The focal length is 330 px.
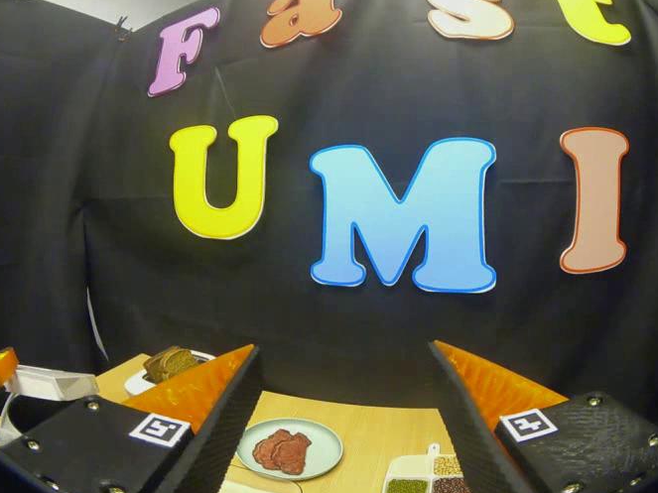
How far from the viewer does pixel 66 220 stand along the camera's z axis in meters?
0.70

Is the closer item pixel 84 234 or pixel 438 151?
pixel 438 151

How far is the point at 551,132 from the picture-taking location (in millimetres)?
424

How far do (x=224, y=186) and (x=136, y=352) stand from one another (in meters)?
0.65

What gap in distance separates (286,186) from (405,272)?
0.950ft

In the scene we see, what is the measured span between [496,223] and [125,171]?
89.3 centimetres

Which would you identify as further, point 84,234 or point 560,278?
point 84,234

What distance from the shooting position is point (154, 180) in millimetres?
690

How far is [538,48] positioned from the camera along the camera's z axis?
0.41m

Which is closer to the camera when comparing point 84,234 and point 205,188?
point 205,188

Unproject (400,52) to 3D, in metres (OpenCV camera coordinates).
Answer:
(0.140, -0.432, 0.505)

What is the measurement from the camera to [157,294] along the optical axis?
73.4 cm

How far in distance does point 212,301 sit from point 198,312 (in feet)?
0.20

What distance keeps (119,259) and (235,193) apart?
17.45 inches

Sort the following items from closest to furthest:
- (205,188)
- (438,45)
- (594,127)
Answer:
(594,127) → (438,45) → (205,188)

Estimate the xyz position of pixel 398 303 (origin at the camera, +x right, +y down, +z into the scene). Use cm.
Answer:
(12.4, 11.7, 55.6)

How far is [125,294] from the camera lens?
762 mm

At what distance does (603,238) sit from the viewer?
40.5 cm

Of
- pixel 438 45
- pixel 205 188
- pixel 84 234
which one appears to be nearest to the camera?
pixel 438 45

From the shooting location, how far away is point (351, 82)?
0.54 m

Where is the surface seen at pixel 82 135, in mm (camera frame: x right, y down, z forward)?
(-783, -365, 714)

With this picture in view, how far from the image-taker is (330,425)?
56.7 cm

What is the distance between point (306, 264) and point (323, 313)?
115 mm
